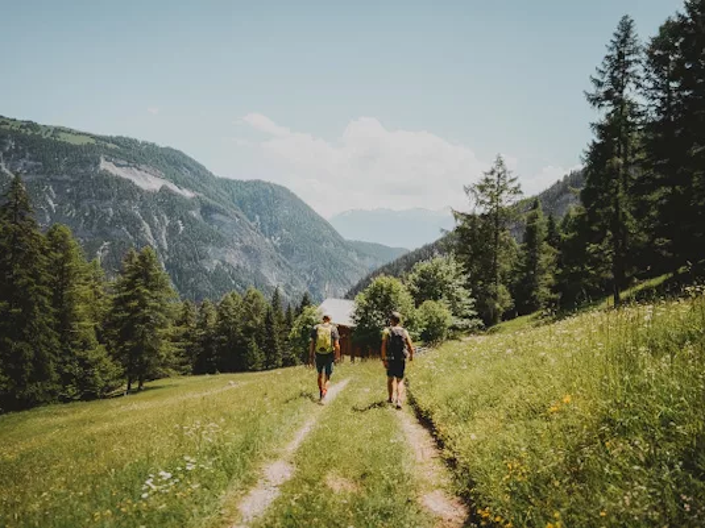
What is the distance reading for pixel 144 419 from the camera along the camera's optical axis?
17.5m

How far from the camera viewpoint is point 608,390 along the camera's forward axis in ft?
18.6

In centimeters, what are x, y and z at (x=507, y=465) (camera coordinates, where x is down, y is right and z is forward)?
(294, 227, 589)

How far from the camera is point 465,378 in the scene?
36.4ft

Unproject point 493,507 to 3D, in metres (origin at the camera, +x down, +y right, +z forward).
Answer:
(3.28, 1.90, 5.44)

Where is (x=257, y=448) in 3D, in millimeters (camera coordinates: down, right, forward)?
(3975, -2040, 8715)

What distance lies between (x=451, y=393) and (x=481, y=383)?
1029 millimetres

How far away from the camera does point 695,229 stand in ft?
66.4

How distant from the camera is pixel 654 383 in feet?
17.1

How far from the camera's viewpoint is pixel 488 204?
119 ft

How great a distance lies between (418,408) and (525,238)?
5085 centimetres

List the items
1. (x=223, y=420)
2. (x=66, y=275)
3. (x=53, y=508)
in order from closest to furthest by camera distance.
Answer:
(x=53, y=508) < (x=223, y=420) < (x=66, y=275)

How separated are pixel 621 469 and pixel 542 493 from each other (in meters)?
0.94

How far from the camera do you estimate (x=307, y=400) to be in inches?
539

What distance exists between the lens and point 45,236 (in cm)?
3981

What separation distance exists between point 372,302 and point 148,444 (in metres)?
25.5

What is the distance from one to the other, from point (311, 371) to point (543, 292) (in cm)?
4014

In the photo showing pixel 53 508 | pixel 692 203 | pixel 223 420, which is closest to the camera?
pixel 53 508

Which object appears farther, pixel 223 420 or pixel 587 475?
pixel 223 420

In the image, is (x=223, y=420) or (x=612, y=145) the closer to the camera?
(x=223, y=420)

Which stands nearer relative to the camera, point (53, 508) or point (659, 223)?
point (53, 508)

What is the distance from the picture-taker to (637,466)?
4049 millimetres

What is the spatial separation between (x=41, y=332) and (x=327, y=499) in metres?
40.4
